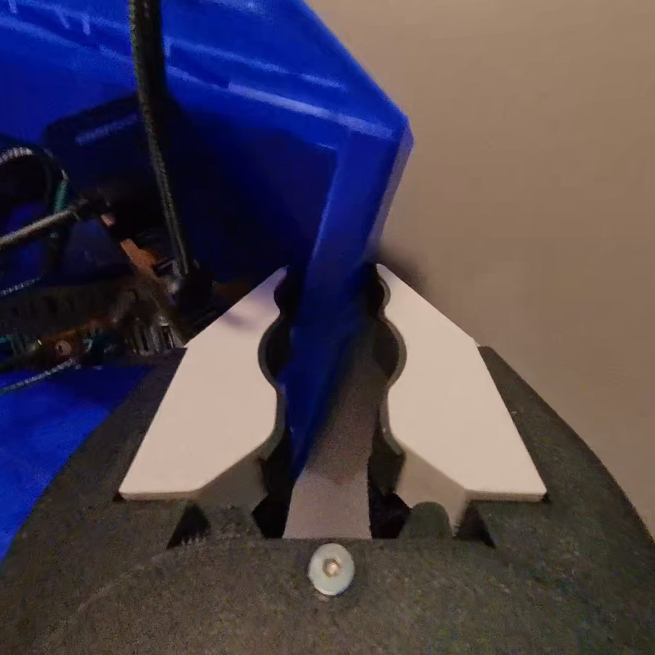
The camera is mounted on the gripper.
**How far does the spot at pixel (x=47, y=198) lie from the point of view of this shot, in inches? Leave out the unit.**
7

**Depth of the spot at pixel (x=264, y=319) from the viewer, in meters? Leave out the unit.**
0.11

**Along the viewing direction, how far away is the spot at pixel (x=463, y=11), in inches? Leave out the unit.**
5

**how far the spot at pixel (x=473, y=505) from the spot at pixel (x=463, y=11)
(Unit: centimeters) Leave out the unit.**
15

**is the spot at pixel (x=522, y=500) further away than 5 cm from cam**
Yep

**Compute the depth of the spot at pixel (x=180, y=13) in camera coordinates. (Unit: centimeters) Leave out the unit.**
8

